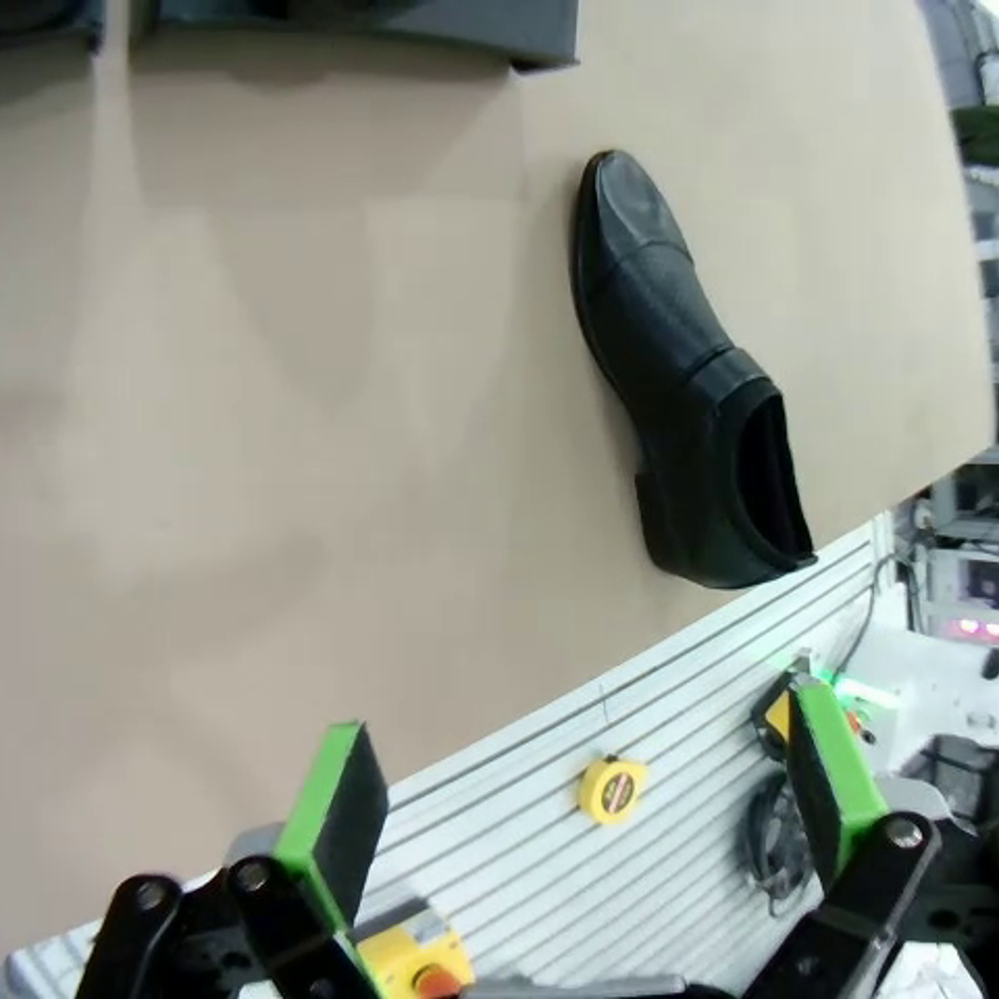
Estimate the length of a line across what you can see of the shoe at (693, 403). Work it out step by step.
Physical span ~ 27.3 cm
Endpoints: (616, 151), (749, 585)
Apparent span = sqrt((749 - 616)**2 + (585 - 151)**2) = 454 px
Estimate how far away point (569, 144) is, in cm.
42.6
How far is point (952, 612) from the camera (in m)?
2.78
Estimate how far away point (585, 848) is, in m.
0.67
